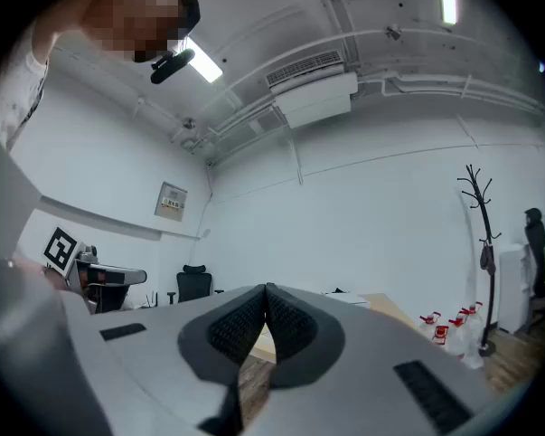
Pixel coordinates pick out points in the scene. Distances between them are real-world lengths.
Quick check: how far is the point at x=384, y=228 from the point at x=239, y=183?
2.0 meters
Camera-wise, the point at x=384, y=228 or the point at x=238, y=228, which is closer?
The point at x=384, y=228
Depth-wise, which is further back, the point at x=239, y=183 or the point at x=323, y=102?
The point at x=239, y=183
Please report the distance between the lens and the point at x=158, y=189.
1.6 meters
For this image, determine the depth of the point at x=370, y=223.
1.2 meters
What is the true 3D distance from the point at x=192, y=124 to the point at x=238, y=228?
1.6 meters
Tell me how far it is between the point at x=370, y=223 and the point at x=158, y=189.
2.6 meters
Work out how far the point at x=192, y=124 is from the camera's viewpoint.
1.5 meters
